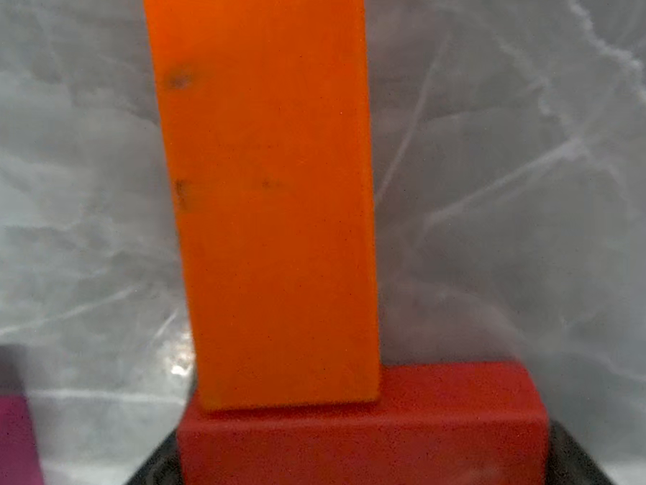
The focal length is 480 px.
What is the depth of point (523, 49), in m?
0.079
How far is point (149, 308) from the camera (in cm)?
9.0
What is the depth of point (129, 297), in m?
0.089
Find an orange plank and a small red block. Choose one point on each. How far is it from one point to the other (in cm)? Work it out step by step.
Orange plank: at (260, 88), depth ≈ 6.6 cm
Small red block: at (361, 470), depth ≈ 8.0 cm
Gap in the image plane ≈ 5.8 cm
Depth gap = 8.0 − 6.6 = 1.4 cm
Total distance = √(gap in the image plane² + depth gap²) = √(5.8² + 1.4²) = 6.0 cm
